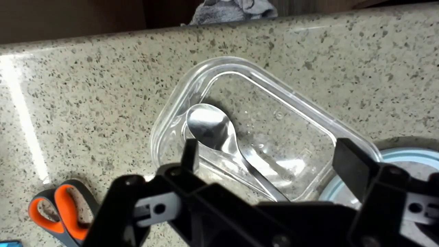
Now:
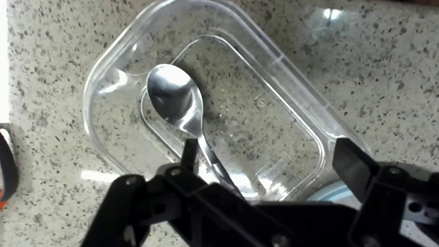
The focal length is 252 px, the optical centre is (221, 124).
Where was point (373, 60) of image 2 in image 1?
[364, 62]
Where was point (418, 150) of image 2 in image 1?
[413, 124]
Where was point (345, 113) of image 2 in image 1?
[349, 108]
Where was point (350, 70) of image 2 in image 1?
[346, 73]
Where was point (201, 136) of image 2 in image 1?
[237, 152]
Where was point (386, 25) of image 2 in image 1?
[370, 32]
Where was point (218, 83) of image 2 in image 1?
[241, 107]
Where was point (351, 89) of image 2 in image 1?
[350, 88]
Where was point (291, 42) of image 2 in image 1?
[294, 62]
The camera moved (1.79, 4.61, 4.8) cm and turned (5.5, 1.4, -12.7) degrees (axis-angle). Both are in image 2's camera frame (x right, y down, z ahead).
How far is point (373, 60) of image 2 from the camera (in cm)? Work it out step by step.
In image 1: (364, 62)
Lens distortion: small
Without the rotation = (364, 62) rotated by (-5.5, -1.4, 12.7) degrees = (361, 119)
Parallax in y = 119 - 60 = 59 px
Pixels from centre = 119 - 124 = -5 px
Depth = (focal length * move down - pixels from centre * move ahead) / parallax = (252 * 4.61 - (-5) * 4.8) / 59 = (1161.72 - (-24)) / 59 = 1185.72 / 59 = 20.1 cm
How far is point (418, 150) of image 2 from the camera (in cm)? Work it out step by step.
In image 1: (413, 124)
Lens distortion: small
Without the rotation = (413, 124) rotated by (-5.5, -1.4, 12.7) degrees = (399, 189)
Parallax in y = 189 - 150 = 39 px
Pixels from centre = 189 - 124 = 65 px
Depth = (focal length * move down - pixels from centre * move ahead) / parallax = (252 * 4.61 - 65 * 4.8) / 39 = (1161.72 - 312) / 39 = 849.72 / 39 = 21.8 cm
